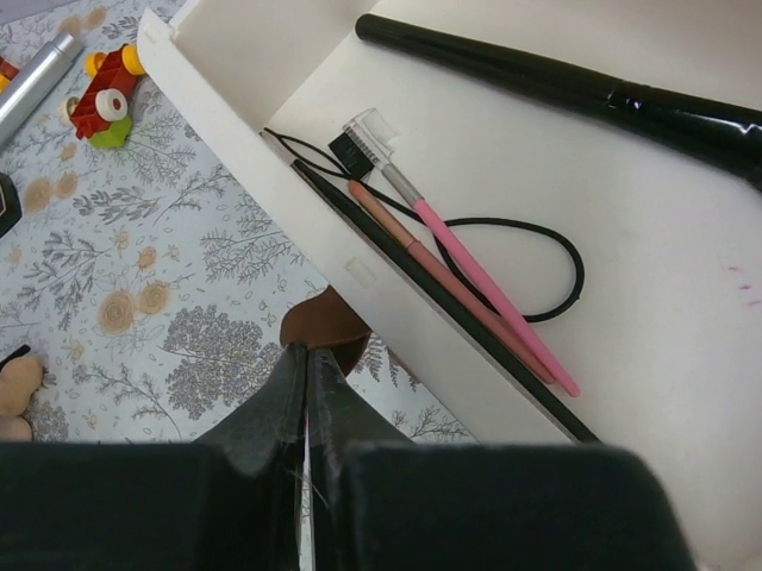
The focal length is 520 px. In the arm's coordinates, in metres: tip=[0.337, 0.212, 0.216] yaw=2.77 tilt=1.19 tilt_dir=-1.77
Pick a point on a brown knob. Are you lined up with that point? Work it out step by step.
Brown knob: pixel (325, 322)
Spot straight below the gripper: (437, 402)
Gap right in the picture ≈ 0.006 m, ignoring height (the point only appears left of the landing spot because of the viewpoint)
Gap up in the picture ≈ 0.009 m
Picture right, in the arm's axes = (cos(yaw), sin(yaw)) = (cos(2.77), sin(2.77)) = (-0.932, 0.363)
Picture up, in the arm's axes = (-sin(yaw), cos(yaw)) = (-0.363, -0.932)
Move = gap right × picture right + gap up × picture up = 0.006 × (-0.932, 0.363) + 0.009 × (-0.363, -0.932) = (-0.009, -0.006) m
Goal = tip + move = (0.337, 0.212) + (-0.009, -0.006) = (0.328, 0.206) m
Length of the move = √((-0.009)² + (-0.006)²) = 0.011 m
Lined up (within 0.02 m)? 0.011 < 0.02, so yes
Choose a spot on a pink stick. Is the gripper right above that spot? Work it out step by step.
Pink stick: pixel (476, 270)
Spot straight below the gripper: (437, 402)
Gap right in the picture ≈ 0.046 m
Gap up in the picture ≈ 0.034 m
Picture right, in the arm's axes = (cos(yaw), sin(yaw)) = (cos(2.77), sin(2.77)) = (-0.932, 0.363)
Picture up, in the arm's axes = (-sin(yaw), cos(yaw)) = (-0.363, -0.932)
Move = gap right × picture right + gap up × picture up = 0.046 × (-0.932, 0.363) + 0.034 × (-0.363, -0.932) = (-0.055, -0.015) m
Goal = tip + move = (0.337, 0.212) + (-0.055, -0.015) = (0.282, 0.197) m
Length of the move = √((-0.055)² + (-0.015)²) = 0.057 m
Lined up (within 0.02 m)? 0.057 ≥ 0.02, so no
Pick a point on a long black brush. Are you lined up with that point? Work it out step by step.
Long black brush: pixel (575, 83)
Spot straight below the gripper: (437, 402)
Gap right in the picture ≈ 0.085 m
Gap up in the picture ≈ 0.093 m
Picture right, in the arm's axes = (cos(yaw), sin(yaw)) = (cos(2.77), sin(2.77)) = (-0.932, 0.363)
Picture up, in the arm's axes = (-sin(yaw), cos(yaw)) = (-0.363, -0.932)
Move = gap right × picture right + gap up × picture up = 0.085 × (-0.932, 0.363) + 0.093 × (-0.363, -0.932) = (-0.113, -0.056) m
Goal = tip + move = (0.337, 0.212) + (-0.113, -0.056) = (0.224, 0.156) m
Length of the move = √((-0.113)² + (-0.056)²) = 0.126 m
Lined up (within 0.02 m)? 0.126 ≥ 0.02, so no
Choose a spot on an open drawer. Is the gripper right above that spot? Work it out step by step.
Open drawer: pixel (682, 358)
Spot straight below the gripper: (437, 402)
Gap right in the picture ≈ 0.102 m
Gap up in the picture ≈ -0.001 m
Picture right, in the arm's axes = (cos(yaw), sin(yaw)) = (cos(2.77), sin(2.77)) = (-0.932, 0.363)
Picture up, in the arm's axes = (-sin(yaw), cos(yaw)) = (-0.363, -0.932)
Move = gap right × picture right + gap up × picture up = 0.102 × (-0.932, 0.363) + (-0.001) × (-0.363, -0.932) = (-0.095, 0.038) m
Goal = tip + move = (0.337, 0.212) + (-0.095, 0.038) = (0.242, 0.250) m
Length of the move = √((-0.095)² + 0.038²) = 0.102 m
Lined up (within 0.02 m)? 0.102 ≥ 0.02, so no
